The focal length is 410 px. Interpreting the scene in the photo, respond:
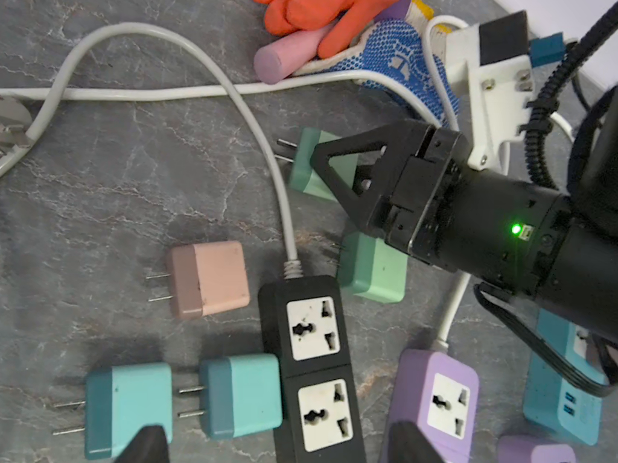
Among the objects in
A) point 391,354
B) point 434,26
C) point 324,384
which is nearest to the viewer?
point 324,384

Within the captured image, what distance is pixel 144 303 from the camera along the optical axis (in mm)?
253

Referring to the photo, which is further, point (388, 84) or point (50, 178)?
point (388, 84)

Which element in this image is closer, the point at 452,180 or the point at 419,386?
the point at 452,180

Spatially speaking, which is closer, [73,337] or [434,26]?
[73,337]

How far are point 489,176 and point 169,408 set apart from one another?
0.214 meters

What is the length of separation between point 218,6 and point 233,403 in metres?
0.280

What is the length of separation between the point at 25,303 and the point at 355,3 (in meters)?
0.317

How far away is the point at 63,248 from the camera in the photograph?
9.32 inches

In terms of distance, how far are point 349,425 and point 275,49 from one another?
0.804 ft

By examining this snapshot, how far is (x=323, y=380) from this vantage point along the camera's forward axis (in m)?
0.265

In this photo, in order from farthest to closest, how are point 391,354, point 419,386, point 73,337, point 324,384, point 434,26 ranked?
1. point 434,26
2. point 391,354
3. point 419,386
4. point 324,384
5. point 73,337

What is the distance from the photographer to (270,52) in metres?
0.289

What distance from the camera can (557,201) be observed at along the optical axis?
8.31 inches

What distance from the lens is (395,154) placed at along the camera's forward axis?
0.236 meters

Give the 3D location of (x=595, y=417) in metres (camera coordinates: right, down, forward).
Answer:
(0.238, 0.145, 0.372)

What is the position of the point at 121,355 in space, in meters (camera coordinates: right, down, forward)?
(-0.115, 0.070, 0.241)

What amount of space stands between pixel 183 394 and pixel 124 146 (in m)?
0.157

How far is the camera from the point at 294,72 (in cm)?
32.4

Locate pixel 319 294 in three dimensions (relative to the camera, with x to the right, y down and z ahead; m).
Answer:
(0.006, 0.039, 0.276)

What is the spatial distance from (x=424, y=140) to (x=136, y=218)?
184 mm

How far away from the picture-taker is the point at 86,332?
0.234 metres

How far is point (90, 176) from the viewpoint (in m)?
0.252
